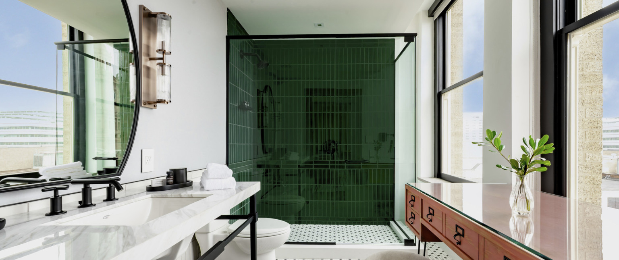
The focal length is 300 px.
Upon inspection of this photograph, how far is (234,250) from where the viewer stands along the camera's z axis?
2168 millimetres

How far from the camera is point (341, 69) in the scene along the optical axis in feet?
9.12

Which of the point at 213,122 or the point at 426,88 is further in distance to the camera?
the point at 426,88

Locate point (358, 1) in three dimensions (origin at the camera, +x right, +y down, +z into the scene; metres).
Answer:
(0.42, -1.10, 2.57)

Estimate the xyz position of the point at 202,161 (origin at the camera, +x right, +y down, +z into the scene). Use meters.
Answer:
(-0.80, 0.23, 2.24)

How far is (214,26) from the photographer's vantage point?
247 cm

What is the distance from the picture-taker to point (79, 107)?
1.09 m

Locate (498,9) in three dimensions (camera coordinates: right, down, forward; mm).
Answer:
(1135, -723, 1816)

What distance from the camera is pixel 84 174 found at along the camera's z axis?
1.13 metres

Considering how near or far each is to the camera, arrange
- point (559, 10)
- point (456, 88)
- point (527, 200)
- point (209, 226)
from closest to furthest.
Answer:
point (527, 200) → point (559, 10) → point (209, 226) → point (456, 88)

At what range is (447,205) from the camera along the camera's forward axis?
44.8 inches

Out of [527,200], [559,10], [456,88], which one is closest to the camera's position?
[527,200]

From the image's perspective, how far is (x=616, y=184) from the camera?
1271 millimetres

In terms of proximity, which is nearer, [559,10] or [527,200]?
[527,200]

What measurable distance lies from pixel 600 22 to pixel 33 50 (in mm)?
2167

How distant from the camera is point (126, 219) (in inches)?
45.3

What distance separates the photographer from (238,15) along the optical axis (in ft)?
9.47

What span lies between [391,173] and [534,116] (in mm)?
1324

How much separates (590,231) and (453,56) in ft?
7.41

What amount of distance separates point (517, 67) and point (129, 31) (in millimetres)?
2024

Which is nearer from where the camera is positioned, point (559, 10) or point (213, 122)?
point (559, 10)

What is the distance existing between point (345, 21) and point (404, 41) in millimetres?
663

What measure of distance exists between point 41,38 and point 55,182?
461 mm
